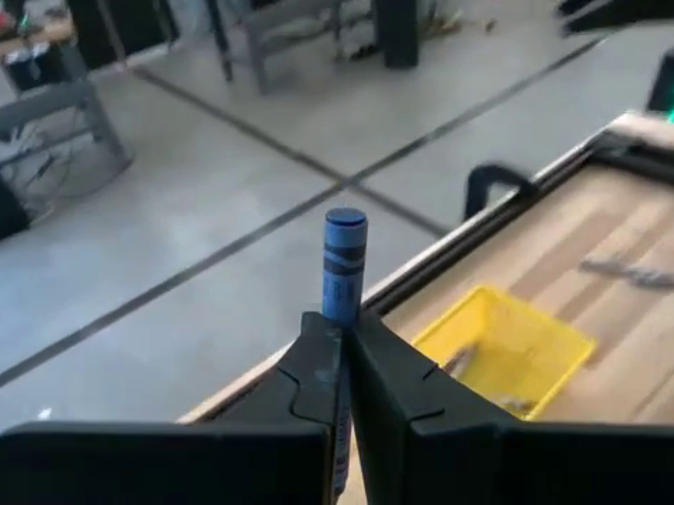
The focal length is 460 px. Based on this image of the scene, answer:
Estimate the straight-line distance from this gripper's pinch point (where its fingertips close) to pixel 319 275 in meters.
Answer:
1.79

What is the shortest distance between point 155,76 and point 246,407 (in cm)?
488.1

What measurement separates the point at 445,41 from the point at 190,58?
2.55 metres

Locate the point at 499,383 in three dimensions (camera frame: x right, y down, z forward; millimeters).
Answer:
(152, 124, 439)

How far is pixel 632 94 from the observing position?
2.75 m

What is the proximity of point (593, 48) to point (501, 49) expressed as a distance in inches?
23.69

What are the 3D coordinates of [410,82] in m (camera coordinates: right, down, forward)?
(0.524, -1.231, 3.336)

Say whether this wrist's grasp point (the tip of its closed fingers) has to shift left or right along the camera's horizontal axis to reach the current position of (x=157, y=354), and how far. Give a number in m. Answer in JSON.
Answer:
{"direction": "left", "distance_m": 0.682}

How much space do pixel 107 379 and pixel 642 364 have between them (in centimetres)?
166.4

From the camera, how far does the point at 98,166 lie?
2.97 metres

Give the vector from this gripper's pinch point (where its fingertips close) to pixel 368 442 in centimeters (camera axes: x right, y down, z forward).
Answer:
(0.4, 1.4, -2.9)

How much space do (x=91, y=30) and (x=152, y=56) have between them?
637mm

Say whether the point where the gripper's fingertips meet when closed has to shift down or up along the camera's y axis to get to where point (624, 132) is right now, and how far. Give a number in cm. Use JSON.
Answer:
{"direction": "up", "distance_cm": 20.1}

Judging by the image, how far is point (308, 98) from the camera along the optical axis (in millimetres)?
3349

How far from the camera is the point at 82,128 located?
9.980ft

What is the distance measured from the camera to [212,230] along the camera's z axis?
2241 mm

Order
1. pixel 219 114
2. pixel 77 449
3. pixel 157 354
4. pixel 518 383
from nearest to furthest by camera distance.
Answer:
pixel 77 449, pixel 518 383, pixel 157 354, pixel 219 114

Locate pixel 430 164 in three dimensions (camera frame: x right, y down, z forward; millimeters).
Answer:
(488, -464, 2455)

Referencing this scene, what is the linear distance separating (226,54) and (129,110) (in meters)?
0.95

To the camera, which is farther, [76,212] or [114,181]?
[114,181]

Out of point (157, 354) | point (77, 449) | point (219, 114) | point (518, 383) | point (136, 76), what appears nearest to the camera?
point (77, 449)

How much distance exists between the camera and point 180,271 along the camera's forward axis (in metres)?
2.03

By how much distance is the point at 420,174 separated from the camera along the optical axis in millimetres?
2395

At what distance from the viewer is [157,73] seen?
170.79 inches

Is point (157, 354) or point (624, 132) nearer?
point (624, 132)

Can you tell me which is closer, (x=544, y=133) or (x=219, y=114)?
(x=544, y=133)

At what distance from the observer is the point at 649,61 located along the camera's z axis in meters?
3.06
